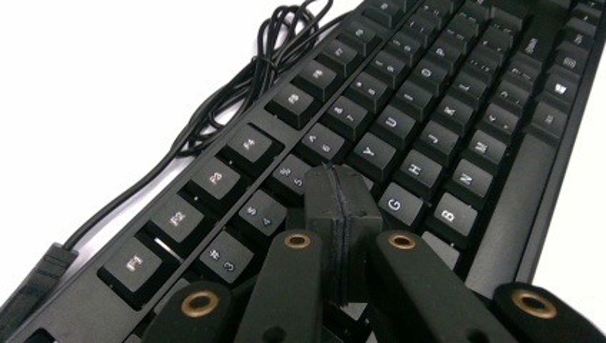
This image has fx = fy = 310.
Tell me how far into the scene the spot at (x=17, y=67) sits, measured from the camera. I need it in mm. Roughly 163 millimetres from the viewpoint.
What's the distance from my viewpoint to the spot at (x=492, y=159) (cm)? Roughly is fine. Roughly 13 centimetres.
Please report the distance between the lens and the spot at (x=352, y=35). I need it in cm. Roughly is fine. It's roughly 16 centimetres from the lens.
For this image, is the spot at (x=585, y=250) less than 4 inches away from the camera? No.
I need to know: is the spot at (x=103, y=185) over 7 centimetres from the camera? Yes.
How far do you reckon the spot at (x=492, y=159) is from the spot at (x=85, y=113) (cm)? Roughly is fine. Close to 19 centimetres.
